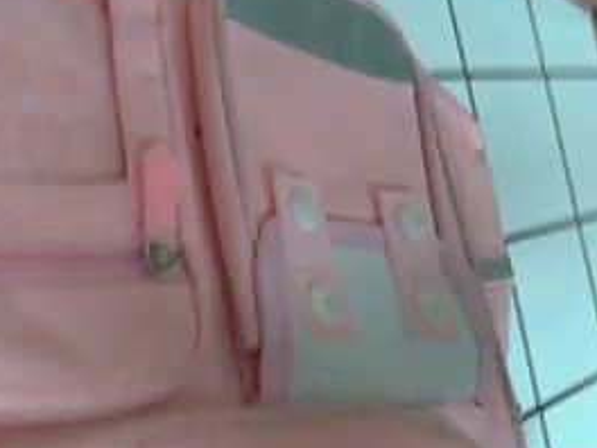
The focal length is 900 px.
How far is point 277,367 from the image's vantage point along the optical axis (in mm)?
320

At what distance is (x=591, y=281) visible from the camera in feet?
2.052

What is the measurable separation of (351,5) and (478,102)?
0.169m

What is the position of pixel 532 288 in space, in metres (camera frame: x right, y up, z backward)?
(0.139, -0.039, -0.566)

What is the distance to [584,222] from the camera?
0.632 m

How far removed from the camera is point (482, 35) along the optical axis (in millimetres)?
576

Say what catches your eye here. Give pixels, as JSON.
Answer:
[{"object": "silvery strip", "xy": [315, 19]}]

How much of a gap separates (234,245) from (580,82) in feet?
1.381

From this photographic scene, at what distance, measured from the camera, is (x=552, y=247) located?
59.4 cm

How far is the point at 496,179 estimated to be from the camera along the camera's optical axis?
556 millimetres

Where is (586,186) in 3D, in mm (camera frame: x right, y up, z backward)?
(194, 25, -645)

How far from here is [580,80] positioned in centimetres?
66.6

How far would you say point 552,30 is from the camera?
2.129ft
